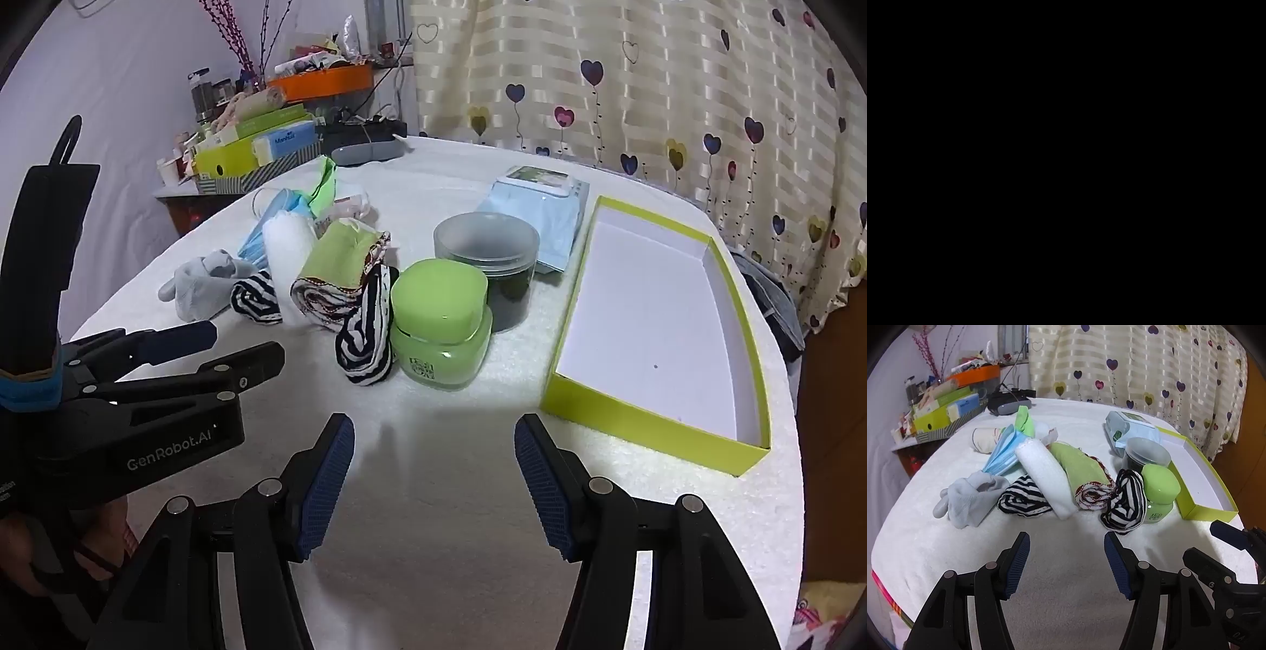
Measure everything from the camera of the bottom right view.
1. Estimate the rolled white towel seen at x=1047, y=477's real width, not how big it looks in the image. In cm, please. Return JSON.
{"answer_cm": 3.5}
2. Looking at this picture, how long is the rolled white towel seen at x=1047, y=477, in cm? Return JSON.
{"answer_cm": 10.0}
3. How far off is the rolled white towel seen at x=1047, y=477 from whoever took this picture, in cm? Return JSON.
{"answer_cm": 16.5}
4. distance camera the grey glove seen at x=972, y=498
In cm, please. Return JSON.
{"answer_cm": 14.1}
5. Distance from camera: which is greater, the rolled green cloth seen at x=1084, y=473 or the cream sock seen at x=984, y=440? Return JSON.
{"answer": "cream sock"}
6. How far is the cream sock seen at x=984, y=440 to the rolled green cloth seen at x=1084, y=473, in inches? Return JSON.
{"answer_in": 7.9}
